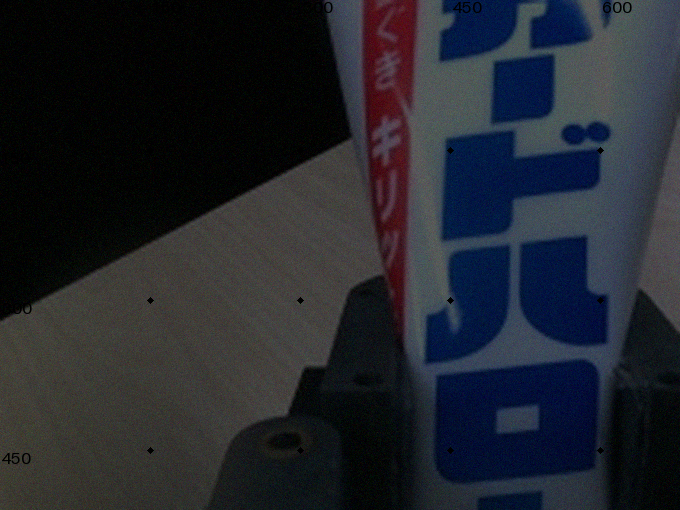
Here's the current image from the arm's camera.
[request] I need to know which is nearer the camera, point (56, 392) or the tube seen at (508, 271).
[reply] Between point (56, 392) and the tube seen at (508, 271), the lens is nearest to the tube seen at (508, 271).
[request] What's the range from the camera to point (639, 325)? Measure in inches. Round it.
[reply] From where the picture was taken, point (639, 325) is about 3 inches away.
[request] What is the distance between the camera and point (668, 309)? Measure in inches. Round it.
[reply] The camera is separated from point (668, 309) by 12 inches.
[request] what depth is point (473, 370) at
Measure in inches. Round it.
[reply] The distance from the camera to point (473, 370) is 3 inches.
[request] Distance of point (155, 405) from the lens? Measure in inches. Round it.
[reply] Looking through the camera, point (155, 405) is about 13 inches away.
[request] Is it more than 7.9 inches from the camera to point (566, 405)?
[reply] No
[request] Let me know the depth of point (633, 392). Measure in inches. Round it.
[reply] Looking through the camera, point (633, 392) is about 3 inches away.
